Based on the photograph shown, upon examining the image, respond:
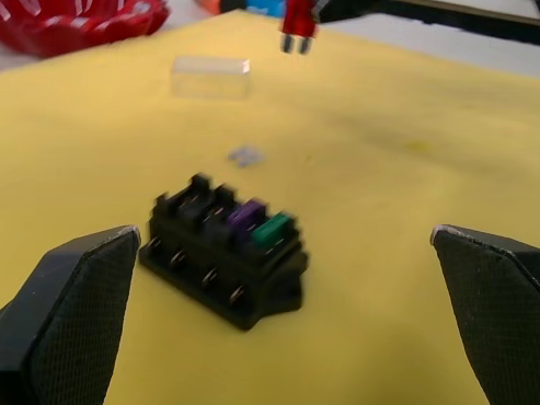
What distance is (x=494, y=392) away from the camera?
80 millimetres

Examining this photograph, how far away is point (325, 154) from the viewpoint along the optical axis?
0.995 feet

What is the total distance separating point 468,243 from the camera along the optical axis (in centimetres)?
9.0

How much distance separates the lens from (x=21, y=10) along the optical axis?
0.52 m

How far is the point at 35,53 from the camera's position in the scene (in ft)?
1.48

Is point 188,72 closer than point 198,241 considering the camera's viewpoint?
No

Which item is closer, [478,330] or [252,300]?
[478,330]

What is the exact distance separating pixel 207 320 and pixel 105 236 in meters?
0.10

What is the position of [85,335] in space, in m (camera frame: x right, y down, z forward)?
(-0.030, 0.022, 0.068)

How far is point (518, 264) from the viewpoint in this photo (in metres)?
0.08

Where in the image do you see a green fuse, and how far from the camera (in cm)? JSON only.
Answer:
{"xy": [270, 230], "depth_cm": 17.6}

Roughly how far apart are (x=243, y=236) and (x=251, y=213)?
0.01m

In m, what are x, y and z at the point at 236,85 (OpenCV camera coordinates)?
(-0.030, -0.099, 0.365)

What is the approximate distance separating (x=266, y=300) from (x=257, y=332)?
0.01 meters

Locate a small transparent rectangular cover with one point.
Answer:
(210, 77)

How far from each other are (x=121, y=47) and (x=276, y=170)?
0.29 meters

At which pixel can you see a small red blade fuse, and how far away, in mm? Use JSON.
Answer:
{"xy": [299, 22], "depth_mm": 155}

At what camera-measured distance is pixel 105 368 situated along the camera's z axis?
0.253 ft

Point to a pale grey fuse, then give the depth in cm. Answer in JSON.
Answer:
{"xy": [242, 155], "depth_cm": 29.0}

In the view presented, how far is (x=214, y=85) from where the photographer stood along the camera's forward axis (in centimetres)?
36.2

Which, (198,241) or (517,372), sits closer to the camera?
(517,372)
